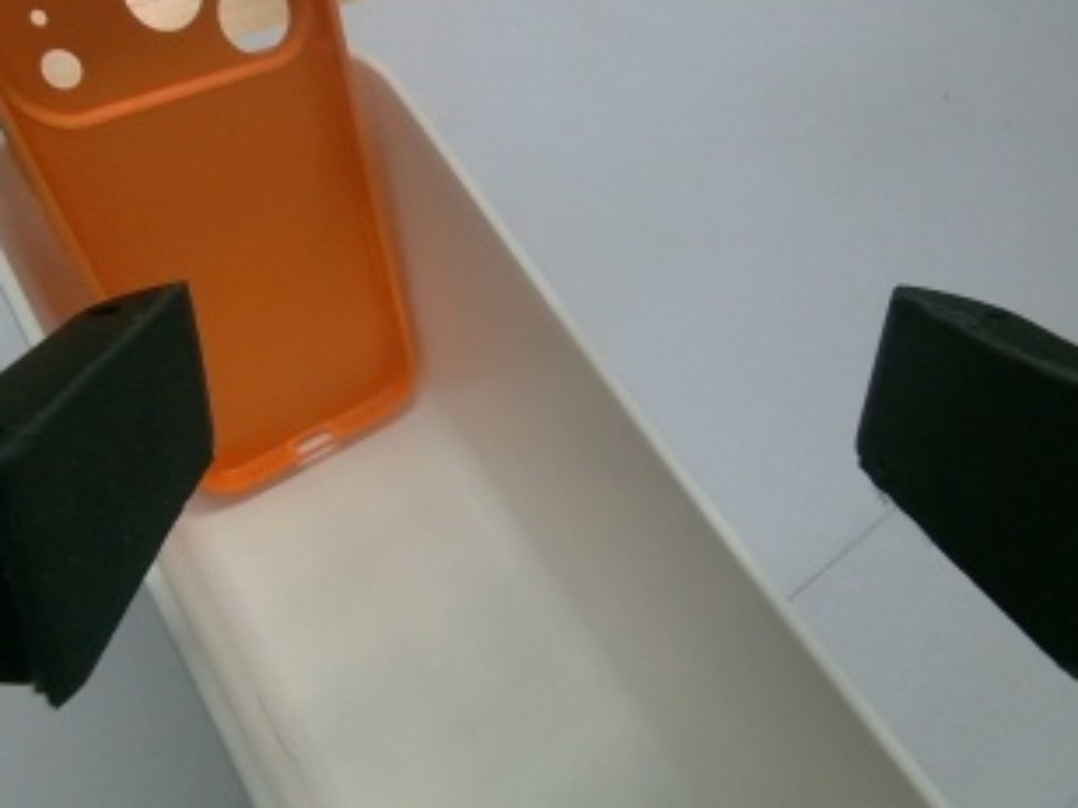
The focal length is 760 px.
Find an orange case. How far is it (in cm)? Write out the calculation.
Position in the image: (190, 155)
Opposite edges: (63, 240), (350, 102)
Size in pixels = sqrt((350 - 63)^2 + (240 - 102)^2) = 318 px
Real size ≈ 7.4 cm
Depth = focal length * real size / size in pixels = 760 * 7.4 / 318 = 17.7 cm
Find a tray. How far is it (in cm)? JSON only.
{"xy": [477, 624], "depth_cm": 21.8}
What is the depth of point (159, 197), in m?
0.176
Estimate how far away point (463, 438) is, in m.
0.236
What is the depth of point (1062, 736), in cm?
23.3
